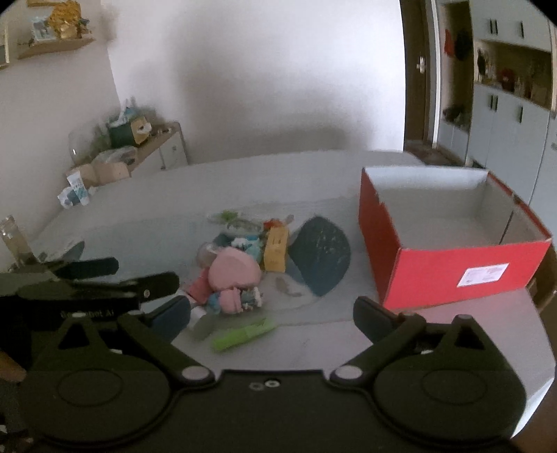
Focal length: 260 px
I'd like to know the width of the yellow block.
[A] 3.1 centimeters
[B] 1.5 centimeters
Answer: A
I want to know how far the dark blue round mat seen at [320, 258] is from the camera.
[A] 36.8 centimeters
[B] 54.0 centimeters
Answer: A
Compute the depth of the green stick in camera coordinates.
[A] 27.1 centimeters
[B] 57.8 centimeters
Answer: A
In terms of depth, which comes first from the camera: the yellow block or the open red box?
[A] the yellow block
[B] the open red box
Answer: B
